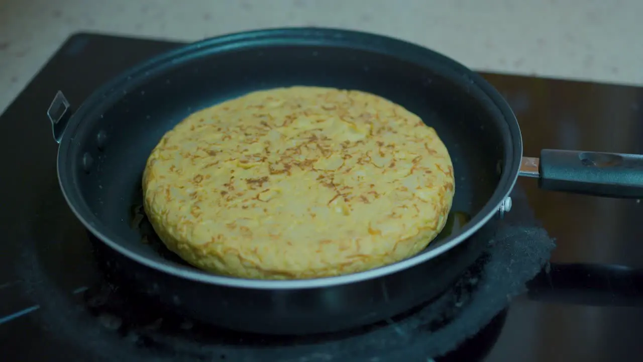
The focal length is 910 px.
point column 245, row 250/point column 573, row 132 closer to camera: Point column 245, row 250
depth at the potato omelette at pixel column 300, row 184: 53 centimetres
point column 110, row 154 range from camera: 59 centimetres
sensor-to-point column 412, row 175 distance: 54 centimetres
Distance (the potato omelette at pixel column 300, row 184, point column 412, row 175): 7 centimetres
